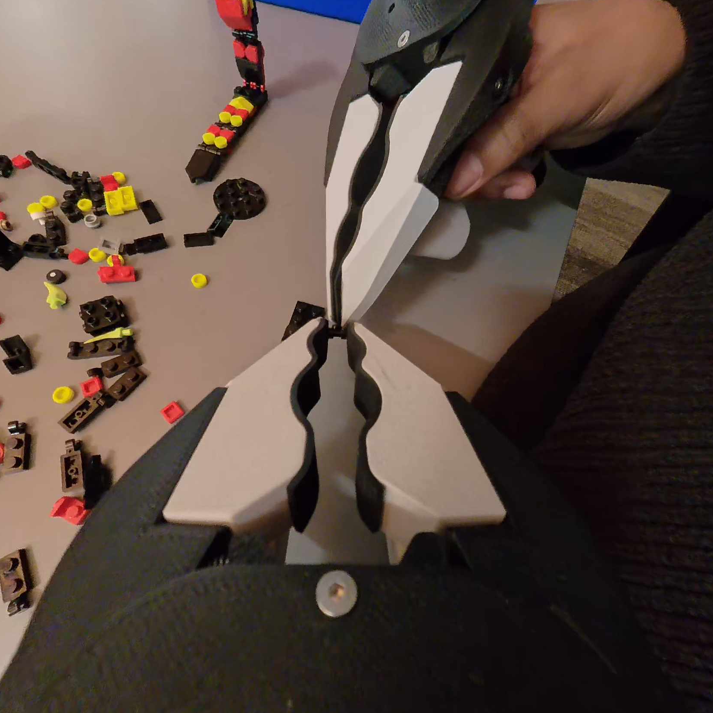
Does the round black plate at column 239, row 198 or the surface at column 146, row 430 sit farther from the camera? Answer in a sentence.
Of the two, the round black plate at column 239, row 198 and the surface at column 146, row 430, the farther is the round black plate at column 239, row 198.
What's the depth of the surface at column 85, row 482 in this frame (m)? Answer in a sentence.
Along the camera's viewing axis, the surface at column 85, row 482 is 0.140 m out.
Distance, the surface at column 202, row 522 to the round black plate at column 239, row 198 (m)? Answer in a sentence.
The distance separating the surface at column 202, row 522 and the round black plate at column 239, row 198 is roughly 0.208 m.
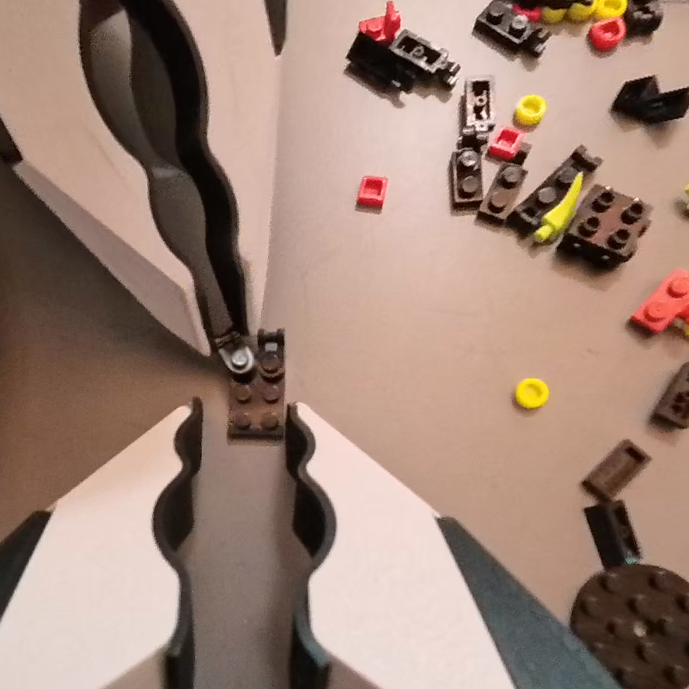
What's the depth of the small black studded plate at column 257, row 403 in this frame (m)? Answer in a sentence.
Along the camera's viewing axis, the small black studded plate at column 257, row 403 is 0.154 m out.
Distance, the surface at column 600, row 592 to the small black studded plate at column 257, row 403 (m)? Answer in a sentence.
The distance separating the surface at column 600, row 592 and the small black studded plate at column 257, row 403 is roughly 0.102 m.
